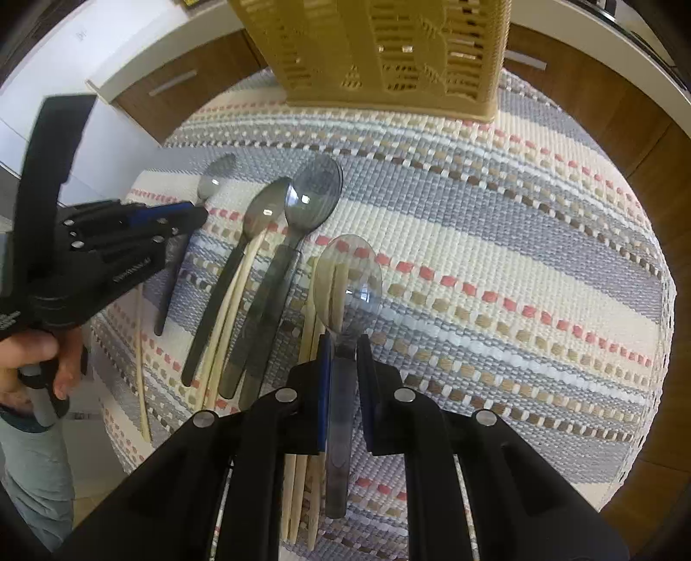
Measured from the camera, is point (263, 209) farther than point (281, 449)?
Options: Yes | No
Yes
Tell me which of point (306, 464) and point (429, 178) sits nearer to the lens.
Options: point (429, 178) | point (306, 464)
point (306, 464)
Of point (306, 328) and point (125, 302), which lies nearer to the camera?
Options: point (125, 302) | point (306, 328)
point (306, 328)
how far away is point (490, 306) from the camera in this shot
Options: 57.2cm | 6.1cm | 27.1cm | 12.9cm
12.9cm
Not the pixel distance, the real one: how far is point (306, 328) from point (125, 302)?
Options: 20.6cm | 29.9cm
20.6cm
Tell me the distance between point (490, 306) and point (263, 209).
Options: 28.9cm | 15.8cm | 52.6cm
15.8cm
